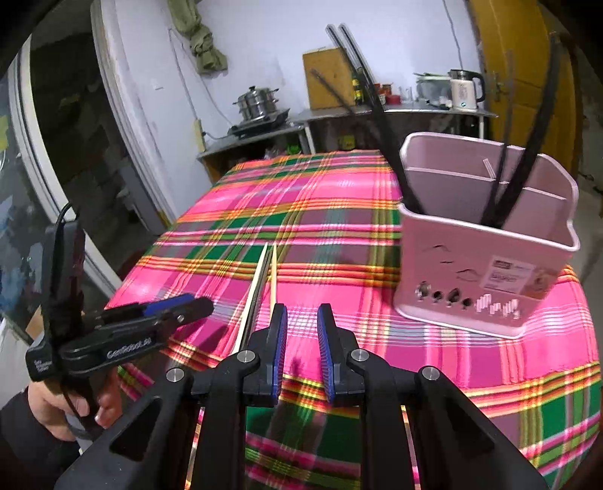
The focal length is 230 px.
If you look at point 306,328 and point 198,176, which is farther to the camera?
point 198,176

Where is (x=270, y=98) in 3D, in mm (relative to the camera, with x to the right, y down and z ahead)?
(-177, -959, 1205)

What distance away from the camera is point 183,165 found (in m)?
1.245

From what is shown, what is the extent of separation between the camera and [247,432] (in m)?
0.146

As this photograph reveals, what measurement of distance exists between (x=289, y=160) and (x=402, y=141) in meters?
1.115

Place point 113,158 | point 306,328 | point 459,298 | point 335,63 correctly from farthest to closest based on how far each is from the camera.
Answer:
point 113,158
point 335,63
point 306,328
point 459,298

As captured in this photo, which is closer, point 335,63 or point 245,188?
point 245,188

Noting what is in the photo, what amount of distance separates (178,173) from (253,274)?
1267mm

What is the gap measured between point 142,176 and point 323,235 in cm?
141.0

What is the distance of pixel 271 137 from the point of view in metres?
1.164

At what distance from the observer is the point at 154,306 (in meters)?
0.188

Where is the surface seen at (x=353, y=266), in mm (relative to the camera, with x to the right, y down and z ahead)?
(61, 15, 259)

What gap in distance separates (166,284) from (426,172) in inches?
14.57

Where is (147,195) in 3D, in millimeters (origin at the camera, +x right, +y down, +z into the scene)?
(-1202, -461, 1521)

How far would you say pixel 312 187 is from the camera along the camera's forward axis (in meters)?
0.425

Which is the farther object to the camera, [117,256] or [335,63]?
[117,256]

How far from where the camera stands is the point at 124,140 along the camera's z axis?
1.004 meters

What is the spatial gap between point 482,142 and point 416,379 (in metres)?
0.197

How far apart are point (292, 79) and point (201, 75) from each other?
695 millimetres

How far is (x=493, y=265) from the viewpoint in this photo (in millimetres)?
115

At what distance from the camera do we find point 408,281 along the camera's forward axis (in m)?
0.175

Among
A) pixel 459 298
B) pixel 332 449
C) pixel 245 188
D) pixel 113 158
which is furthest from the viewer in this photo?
pixel 113 158

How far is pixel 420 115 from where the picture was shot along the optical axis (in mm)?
1156
